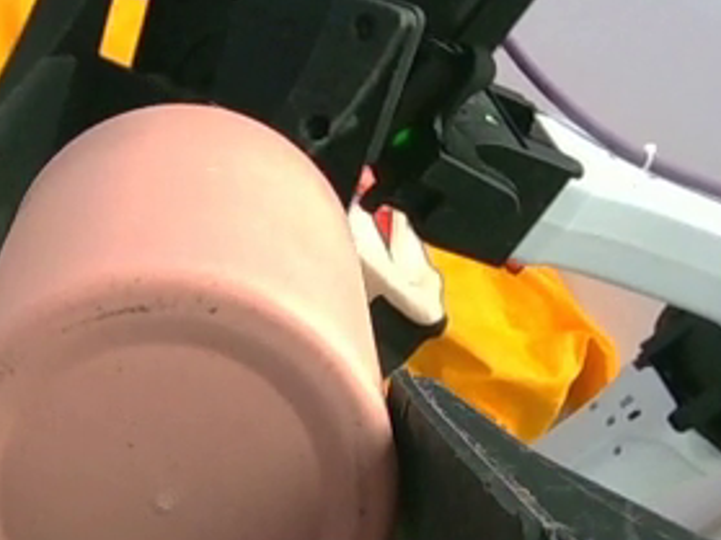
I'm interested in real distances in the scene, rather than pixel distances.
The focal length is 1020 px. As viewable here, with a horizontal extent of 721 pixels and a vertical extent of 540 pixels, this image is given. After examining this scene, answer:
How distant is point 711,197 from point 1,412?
0.46 meters

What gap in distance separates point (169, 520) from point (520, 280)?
2.405 feet

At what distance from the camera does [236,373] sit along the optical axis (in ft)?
0.40

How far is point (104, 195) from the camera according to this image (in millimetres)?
141

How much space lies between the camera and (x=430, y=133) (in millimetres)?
412

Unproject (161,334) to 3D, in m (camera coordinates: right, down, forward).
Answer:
(-0.024, 0.008, 0.120)

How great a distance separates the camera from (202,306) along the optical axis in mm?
120

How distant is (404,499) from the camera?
0.431 ft

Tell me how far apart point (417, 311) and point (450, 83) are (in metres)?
0.37

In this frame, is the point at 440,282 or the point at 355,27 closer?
the point at 355,27

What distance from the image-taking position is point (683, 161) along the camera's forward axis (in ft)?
2.85

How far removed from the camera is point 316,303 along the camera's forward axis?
128 millimetres

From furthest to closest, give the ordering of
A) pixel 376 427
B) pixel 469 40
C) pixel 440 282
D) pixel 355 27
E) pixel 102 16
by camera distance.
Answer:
pixel 440 282 → pixel 469 40 → pixel 102 16 → pixel 355 27 → pixel 376 427

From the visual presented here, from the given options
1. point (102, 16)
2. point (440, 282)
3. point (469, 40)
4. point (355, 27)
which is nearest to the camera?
point (355, 27)

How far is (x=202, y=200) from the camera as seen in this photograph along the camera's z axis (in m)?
0.14

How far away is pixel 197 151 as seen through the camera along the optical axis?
155 mm

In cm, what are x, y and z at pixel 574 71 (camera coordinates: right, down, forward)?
(17.0, -16.2, 86.2)

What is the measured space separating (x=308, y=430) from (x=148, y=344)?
0.074 ft

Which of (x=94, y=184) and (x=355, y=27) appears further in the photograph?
(x=355, y=27)

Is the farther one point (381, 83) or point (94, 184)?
point (381, 83)

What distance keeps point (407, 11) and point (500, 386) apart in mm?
523

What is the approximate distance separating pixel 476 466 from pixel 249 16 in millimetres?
249

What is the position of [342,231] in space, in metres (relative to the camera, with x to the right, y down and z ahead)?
(-0.003, -0.006, 0.168)
